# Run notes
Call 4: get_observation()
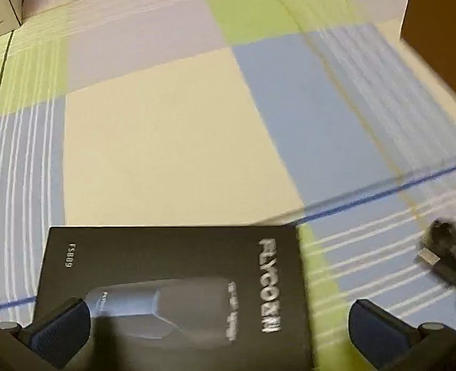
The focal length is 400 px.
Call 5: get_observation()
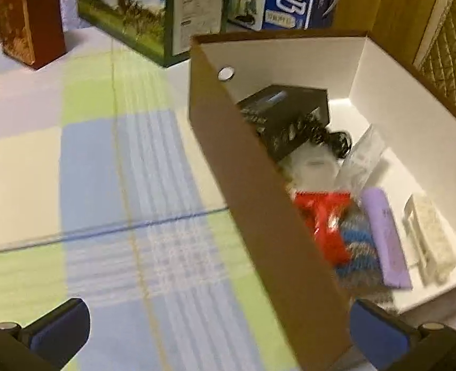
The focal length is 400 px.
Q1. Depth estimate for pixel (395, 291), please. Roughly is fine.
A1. 34 cm

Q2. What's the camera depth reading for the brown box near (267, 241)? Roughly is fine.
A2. 31 cm

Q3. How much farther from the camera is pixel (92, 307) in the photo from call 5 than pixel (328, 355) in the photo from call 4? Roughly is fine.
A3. 12 cm

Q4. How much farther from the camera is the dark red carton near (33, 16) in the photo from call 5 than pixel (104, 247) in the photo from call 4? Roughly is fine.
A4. 30 cm

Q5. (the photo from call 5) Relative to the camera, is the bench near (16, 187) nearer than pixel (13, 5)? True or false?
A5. true

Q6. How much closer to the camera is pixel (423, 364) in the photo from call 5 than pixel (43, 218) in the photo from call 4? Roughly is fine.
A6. 17 cm

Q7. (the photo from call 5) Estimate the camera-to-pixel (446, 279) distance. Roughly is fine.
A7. 35 cm

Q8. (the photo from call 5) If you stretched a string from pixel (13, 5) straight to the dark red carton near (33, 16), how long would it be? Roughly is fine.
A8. 4 cm

